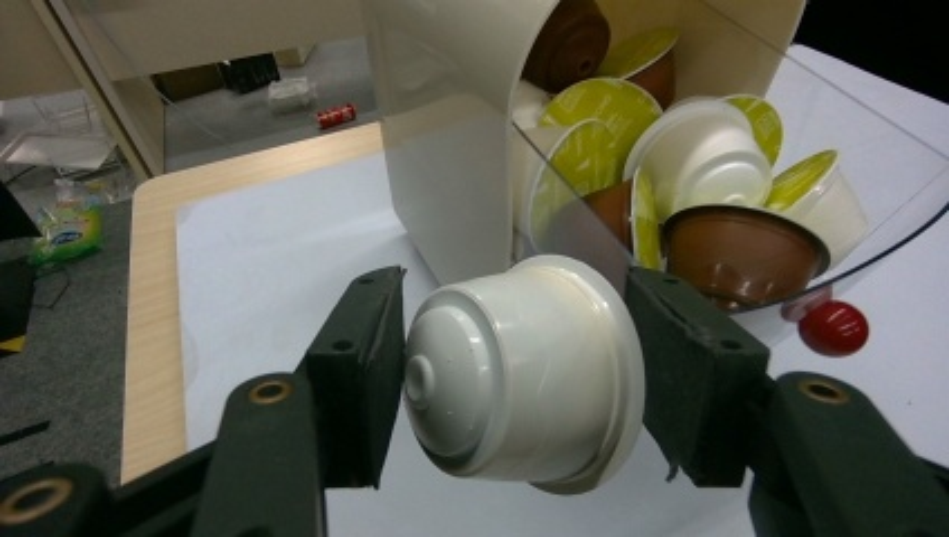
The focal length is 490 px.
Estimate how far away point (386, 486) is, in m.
0.23
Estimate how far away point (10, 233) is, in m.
1.03
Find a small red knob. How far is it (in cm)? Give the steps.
Pixel: (831, 327)
Edges: (814, 350), (855, 309)
Span in pixels = sqrt((855 - 814)^2 + (350 - 309)^2) = 58 px
Actual span: about 1.6 cm
Depth = focal length * actual span / span in pixels = 490 * 1.6 / 58 = 13.5 cm
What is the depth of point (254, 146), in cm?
169.8
